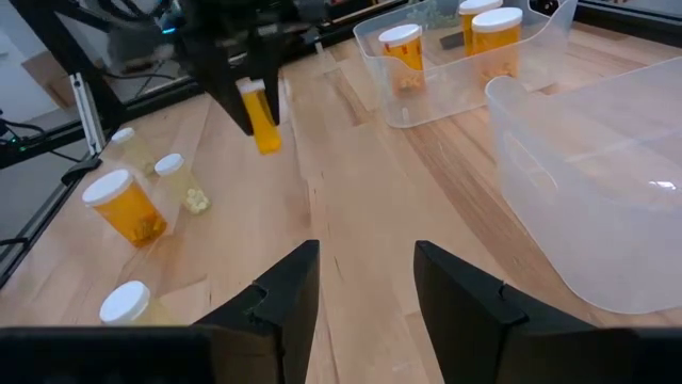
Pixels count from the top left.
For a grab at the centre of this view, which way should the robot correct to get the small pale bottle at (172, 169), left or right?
Left
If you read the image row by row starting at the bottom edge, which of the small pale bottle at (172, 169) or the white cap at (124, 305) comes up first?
The white cap
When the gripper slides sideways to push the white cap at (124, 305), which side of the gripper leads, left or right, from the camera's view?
Left
